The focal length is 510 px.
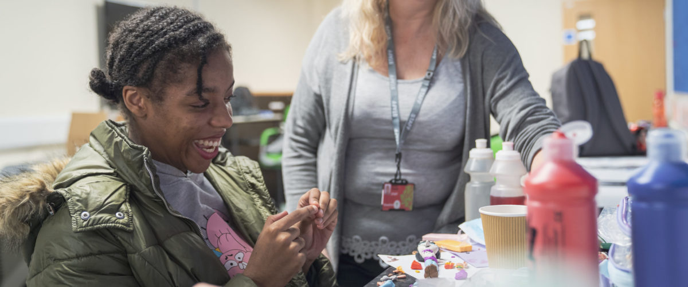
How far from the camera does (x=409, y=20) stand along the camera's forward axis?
155cm

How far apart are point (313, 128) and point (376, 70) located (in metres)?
0.27

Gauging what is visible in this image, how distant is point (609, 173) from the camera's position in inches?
82.9

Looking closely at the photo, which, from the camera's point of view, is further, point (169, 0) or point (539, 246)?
point (169, 0)

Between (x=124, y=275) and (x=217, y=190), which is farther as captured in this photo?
(x=217, y=190)

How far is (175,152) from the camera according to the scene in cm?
107

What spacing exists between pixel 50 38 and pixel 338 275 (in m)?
3.70

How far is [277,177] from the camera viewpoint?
5312 mm

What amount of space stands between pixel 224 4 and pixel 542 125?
566 centimetres

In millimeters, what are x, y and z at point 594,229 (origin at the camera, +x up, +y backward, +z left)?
(-87, -519, -255)

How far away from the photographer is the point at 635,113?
5.99 metres

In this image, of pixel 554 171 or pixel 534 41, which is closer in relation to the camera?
pixel 554 171

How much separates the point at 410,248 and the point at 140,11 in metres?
0.90

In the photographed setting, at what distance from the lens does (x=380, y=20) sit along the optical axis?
1.55m

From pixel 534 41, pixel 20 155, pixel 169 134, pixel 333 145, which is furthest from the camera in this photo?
pixel 534 41

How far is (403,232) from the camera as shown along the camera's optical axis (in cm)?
142

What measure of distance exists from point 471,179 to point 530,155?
16cm

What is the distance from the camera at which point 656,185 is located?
0.50 metres

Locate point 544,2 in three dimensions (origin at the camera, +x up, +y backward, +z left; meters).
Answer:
(1.63, -5.86, -2.31)

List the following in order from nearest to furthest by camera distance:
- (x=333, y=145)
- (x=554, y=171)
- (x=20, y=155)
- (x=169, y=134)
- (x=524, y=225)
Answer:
(x=554, y=171) < (x=524, y=225) < (x=169, y=134) < (x=333, y=145) < (x=20, y=155)

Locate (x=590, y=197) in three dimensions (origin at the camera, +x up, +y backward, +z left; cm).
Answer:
(-5, -52, -25)

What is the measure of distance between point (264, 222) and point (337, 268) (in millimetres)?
318

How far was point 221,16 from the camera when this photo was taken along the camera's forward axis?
244 inches
